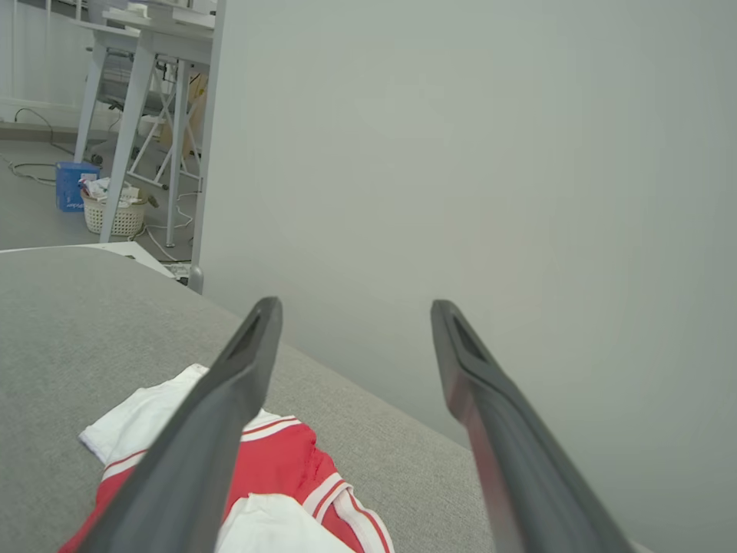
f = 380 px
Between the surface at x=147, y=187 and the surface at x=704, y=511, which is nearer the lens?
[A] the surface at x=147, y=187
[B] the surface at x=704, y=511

B

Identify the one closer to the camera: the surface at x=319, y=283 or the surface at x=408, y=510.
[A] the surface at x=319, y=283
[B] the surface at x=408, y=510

B

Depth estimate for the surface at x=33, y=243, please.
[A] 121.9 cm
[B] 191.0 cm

A

